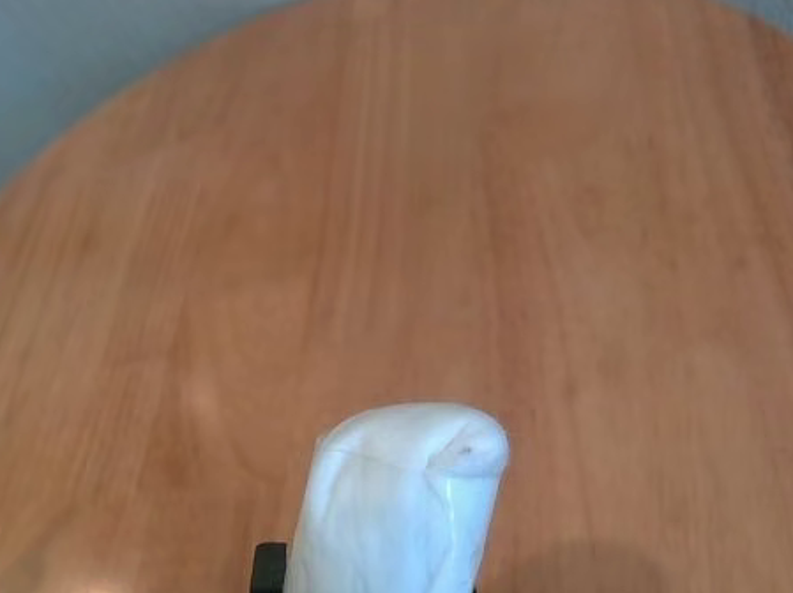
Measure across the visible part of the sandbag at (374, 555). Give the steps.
True span ≈ 3.8 cm
Edge pixels: (293, 536), (477, 579)
Span in the image = √((477 - 293)² + (579 - 536)²) = 189 px
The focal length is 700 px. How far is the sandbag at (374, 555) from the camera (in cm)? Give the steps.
Depth = focal length × true span / span in the image = 700 × 3.8 / 189 = 14.1 cm
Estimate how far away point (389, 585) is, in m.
0.134
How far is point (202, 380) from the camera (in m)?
0.330
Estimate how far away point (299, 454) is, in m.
0.285
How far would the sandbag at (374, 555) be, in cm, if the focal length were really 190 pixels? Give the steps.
Depth = focal length × true span / span in the image = 190 × 3.8 / 189 = 3.8 cm
